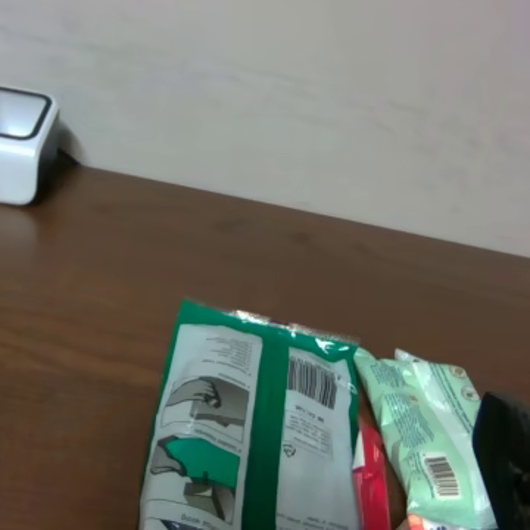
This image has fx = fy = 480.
Q1. how much do we shift the wrist sideways to center the fingers on the barcode seen at (312, 383)
Round it.
A1. 2 inches to the right.

Q2. sideways move needed to align with the pale green packet? Round it.
A2. 5 inches to the right.

Q3. Forward gap along the tool axis between gripper tips and the barcode seen at (312, 383)? Round it.
A3. 7 inches.

Q4. How far past the fingertips, in the pointing direction, is the pale green packet? Round it.
A4. 8 inches.

